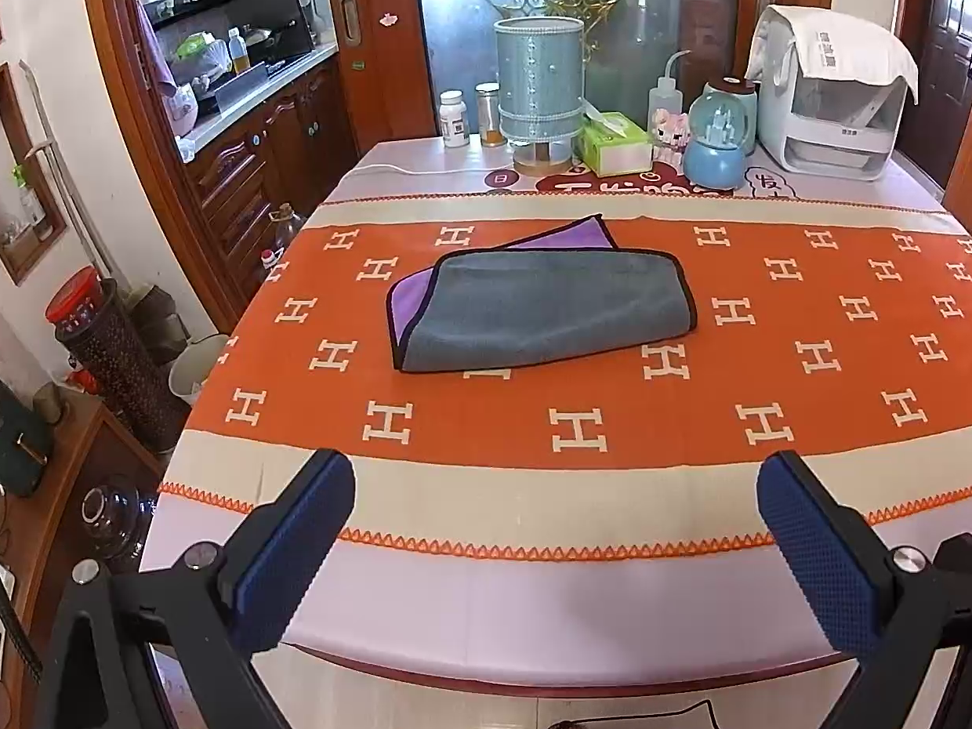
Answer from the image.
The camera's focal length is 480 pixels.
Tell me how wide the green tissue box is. 11.6 cm
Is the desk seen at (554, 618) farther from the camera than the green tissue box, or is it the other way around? the green tissue box
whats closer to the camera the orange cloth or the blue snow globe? the orange cloth
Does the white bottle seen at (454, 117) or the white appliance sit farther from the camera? the white bottle
